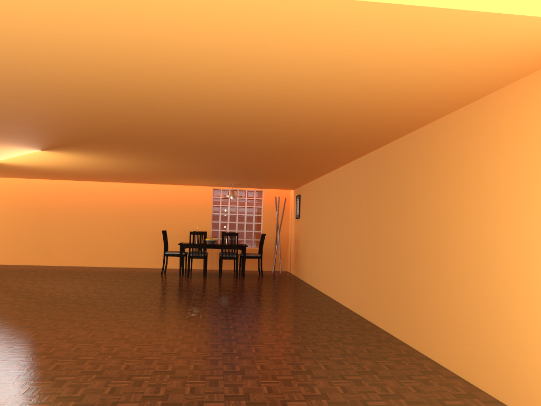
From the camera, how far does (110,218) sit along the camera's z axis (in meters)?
9.68

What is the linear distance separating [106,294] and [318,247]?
3098 mm

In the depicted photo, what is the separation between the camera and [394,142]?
13.8 feet

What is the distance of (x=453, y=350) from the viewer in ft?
9.95

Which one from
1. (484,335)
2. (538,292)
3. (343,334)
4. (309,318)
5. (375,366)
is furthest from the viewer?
(309,318)

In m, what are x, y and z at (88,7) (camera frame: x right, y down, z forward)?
(-0.70, -0.76, 1.81)

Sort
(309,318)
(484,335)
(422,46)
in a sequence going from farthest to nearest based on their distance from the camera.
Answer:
(309,318), (484,335), (422,46)

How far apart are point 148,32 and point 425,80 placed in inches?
57.5

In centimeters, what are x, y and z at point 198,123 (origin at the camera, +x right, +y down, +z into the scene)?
(-58, -64, 377)

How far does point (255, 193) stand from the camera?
10071mm

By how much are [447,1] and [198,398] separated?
2141 millimetres

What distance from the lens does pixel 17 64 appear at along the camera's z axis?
8.18 feet

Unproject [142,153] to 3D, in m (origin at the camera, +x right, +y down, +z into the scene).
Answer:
(-1.49, -0.57, 5.45)

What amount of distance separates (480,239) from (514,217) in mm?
346

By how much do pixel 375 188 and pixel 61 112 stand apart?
9.55ft

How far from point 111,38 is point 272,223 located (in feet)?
26.5

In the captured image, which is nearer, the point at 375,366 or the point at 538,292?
the point at 538,292

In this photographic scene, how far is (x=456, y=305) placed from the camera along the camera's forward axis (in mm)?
3016

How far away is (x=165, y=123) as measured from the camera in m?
3.83

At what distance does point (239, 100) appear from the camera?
3.06m

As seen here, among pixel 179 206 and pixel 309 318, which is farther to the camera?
pixel 179 206

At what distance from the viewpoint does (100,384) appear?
2578 mm
